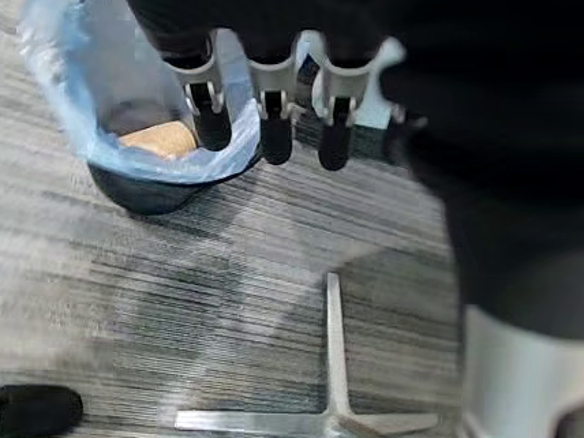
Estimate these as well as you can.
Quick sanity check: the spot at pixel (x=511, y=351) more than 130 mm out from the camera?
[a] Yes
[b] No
[b] No
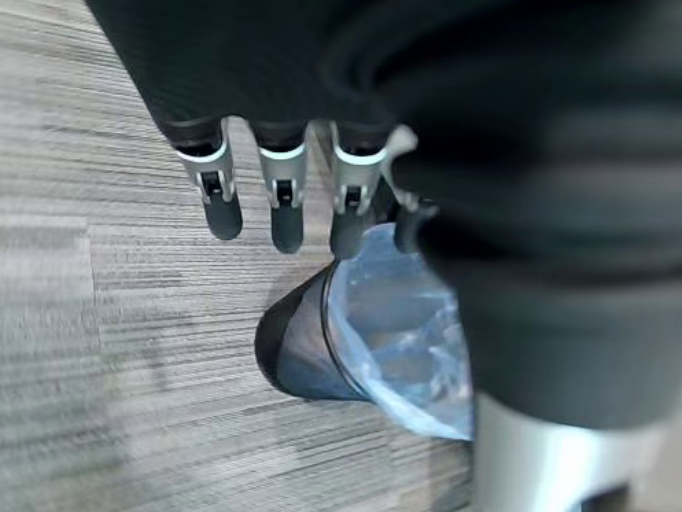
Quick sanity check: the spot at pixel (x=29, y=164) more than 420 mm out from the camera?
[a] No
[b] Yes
[b] Yes
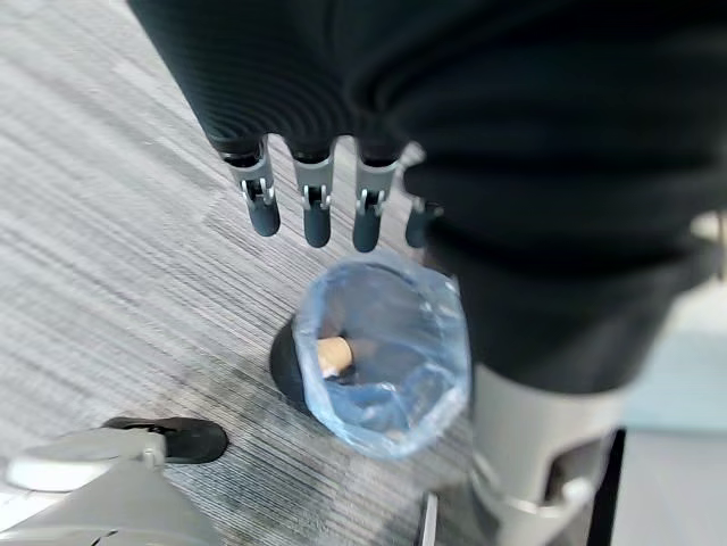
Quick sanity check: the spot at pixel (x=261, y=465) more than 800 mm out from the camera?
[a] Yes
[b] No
[b] No
